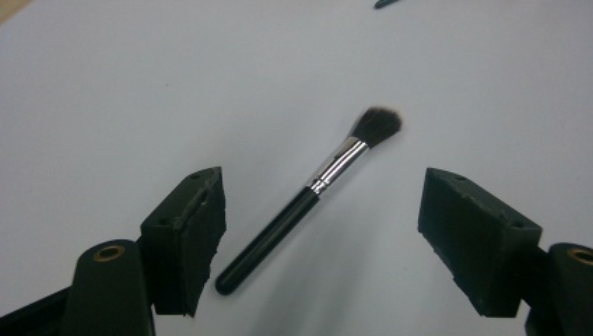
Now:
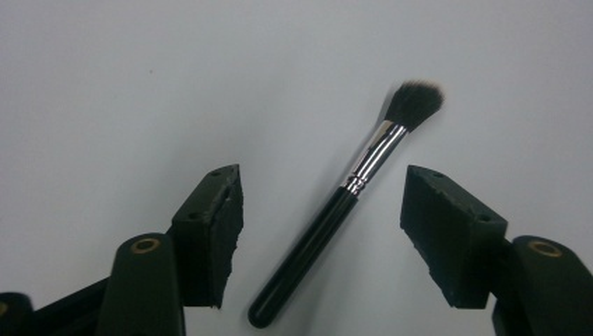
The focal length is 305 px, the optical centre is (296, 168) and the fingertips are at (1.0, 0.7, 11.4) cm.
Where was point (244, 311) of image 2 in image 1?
[212, 282]
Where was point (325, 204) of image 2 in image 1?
[292, 200]
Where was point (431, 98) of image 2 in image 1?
[390, 121]
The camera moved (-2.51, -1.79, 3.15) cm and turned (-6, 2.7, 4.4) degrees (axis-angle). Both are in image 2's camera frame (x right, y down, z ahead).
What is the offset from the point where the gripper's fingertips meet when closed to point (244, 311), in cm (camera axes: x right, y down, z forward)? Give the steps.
Match in image 1: (212, 282)
Lens distortion: small
Corrected for the turn = (212, 282) rotated by (6, -2.7, -4.4) degrees = (207, 255)
Shift in y = 255 − 311 = -56 px
Pixels from centre = 255 − 168 = 87 px
Depth = (focal length × move down − pixels from centre × move ahead) / shift = (305 × (-1.79) − 87 × 3.15) / (-56) = (-545.95 − 274.05) / (-56) = -820 / (-56) = 14.6 cm
Right of the camera = (x − centre x) × depth / focal length = (244 − 296) × 14.6 / 305 = -2.5 cm
Down from the camera = (y − centre y) × depth / focal length = (311 − 168) × 14.6 / 305 = 6.8 cm
From the fingertips = (right, down, depth) − fingertips = (-2.5, 6.8, 14.6) − (1.0, 0.7, 11.4) = (-3.5, 6.1, 3.2) cm
Between the fingers? no
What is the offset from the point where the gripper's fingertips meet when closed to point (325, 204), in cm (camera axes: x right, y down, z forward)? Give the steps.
Match in image 1: (292, 200)
Lens distortion: small
Corrected for the turn = (292, 200) rotated by (6, -2.7, -4.4) degrees = (279, 169)
Shift in x = 279 − 325 = -46 px
Pixels from centre = 279 − 296 = -17 px
Depth = (focal length × move right − pixels from centre × move ahead) / shift = (305 × (-2.51) − (-17) × 3.15) / (-46) = (-765.55 − (-53.55)) / (-46) = -712 / (-46) = 15.5 cm
Right of the camera = (x − centre x) × depth / focal length = (325 − 296) × 15.5 / 305 = 1.5 cm
Down from the camera = (y − centre y) × depth / focal length = (204 − 168) × 15.5 / 305 = 1.8 cm
From the fingertips = (right, down, depth) − fingertips = (1.5, 1.8, 15.5) − (1.0, 0.7, 11.4) = (0.5, 1.1, 4.1) cm
Between the fingers? no
